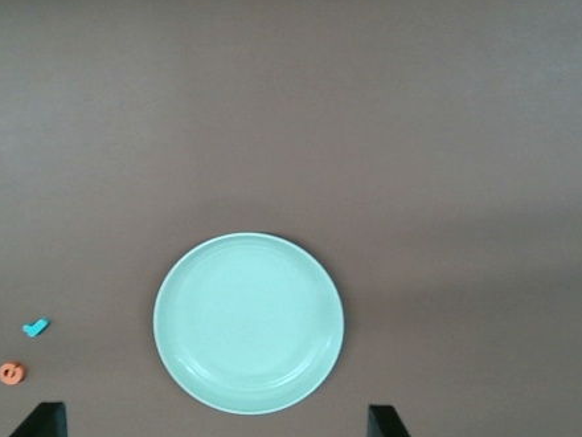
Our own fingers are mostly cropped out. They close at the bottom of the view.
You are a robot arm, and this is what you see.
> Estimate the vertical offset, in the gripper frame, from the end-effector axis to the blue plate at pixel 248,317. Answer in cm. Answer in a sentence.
The gripper's vertical error to the blue plate at pixel 248,317, expressed in its own frame, is 8.0 cm down.
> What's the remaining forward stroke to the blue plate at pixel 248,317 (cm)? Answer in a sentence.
The forward offset of the blue plate at pixel 248,317 from the gripper's fingertips along the gripper's pointing direction is 38.6 cm.
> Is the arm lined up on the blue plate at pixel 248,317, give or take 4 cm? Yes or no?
no
